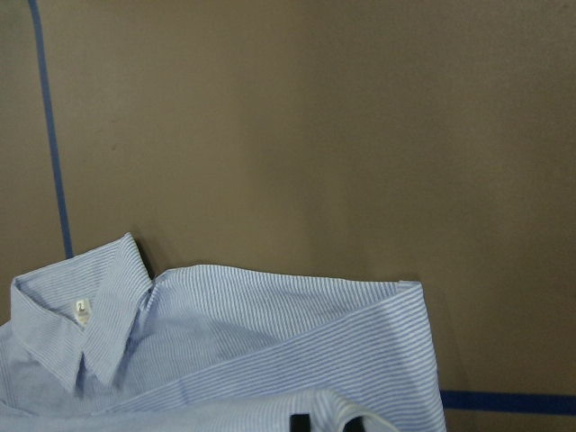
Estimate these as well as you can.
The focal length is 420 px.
### What is the range offset of the spot at pixel (x=139, y=150) behind the spot at pixel (x=247, y=208) (meters)?
0.042 m

### What is the range offset of the spot at pixel (x=78, y=148) behind the spot at pixel (x=233, y=283) (meters)?
0.068 m

### What is the range offset of the spot at pixel (x=130, y=313) behind the spot at pixel (x=369, y=44) (meters)?
0.073 m

